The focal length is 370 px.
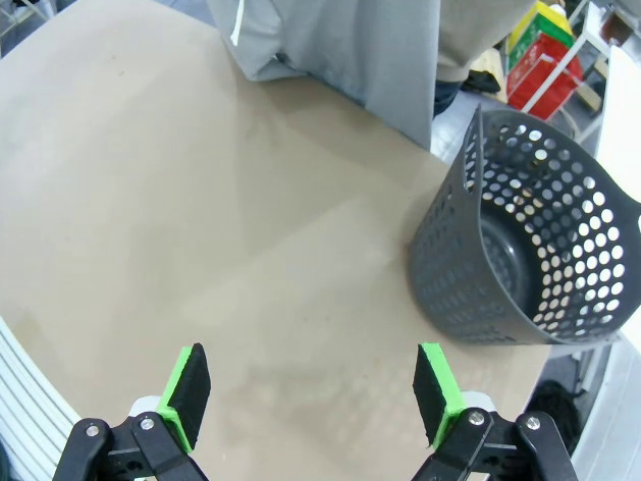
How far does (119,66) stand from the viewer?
535mm

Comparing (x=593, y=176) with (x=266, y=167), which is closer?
(x=593, y=176)

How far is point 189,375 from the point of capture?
0.113 meters

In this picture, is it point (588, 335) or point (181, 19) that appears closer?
point (588, 335)

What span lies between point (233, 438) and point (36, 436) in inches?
10.64

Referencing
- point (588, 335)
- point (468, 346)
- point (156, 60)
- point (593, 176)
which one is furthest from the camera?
point (156, 60)

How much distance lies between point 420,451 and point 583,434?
1.515 meters

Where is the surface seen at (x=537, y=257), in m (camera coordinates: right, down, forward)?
(0.307, 0.022, 0.461)

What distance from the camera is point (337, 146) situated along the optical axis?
0.522 m

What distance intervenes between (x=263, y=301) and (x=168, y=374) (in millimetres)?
143

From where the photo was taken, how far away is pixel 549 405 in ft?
4.274

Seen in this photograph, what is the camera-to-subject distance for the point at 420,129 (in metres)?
0.509

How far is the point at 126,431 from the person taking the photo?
3.31 inches

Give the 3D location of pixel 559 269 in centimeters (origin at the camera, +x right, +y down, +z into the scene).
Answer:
(31.8, 3.6, 41.9)

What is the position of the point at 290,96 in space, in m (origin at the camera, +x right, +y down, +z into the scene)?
(-0.046, -0.225, 0.546)

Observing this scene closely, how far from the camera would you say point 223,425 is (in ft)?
1.214

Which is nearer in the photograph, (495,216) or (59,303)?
(59,303)

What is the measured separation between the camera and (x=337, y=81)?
21.31 inches

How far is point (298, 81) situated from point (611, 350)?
6.453 feet

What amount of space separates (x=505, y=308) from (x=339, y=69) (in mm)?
412

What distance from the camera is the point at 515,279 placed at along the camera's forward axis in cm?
47.7

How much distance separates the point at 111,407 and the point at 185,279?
0.183m

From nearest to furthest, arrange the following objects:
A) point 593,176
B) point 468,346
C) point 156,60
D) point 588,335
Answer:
point 588,335
point 593,176
point 468,346
point 156,60
